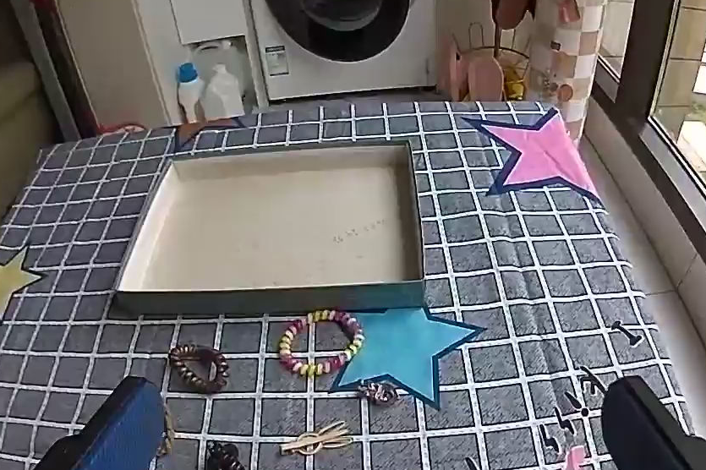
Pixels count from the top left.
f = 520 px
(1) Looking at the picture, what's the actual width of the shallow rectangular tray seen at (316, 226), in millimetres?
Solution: I'd put it at 300mm.
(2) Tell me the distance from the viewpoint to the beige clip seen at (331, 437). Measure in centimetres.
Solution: Roughly 37.1cm from the viewpoint.
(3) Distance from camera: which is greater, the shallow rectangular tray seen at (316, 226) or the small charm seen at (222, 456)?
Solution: The shallow rectangular tray is farther.
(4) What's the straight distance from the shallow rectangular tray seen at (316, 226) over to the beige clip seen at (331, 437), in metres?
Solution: About 0.227m.
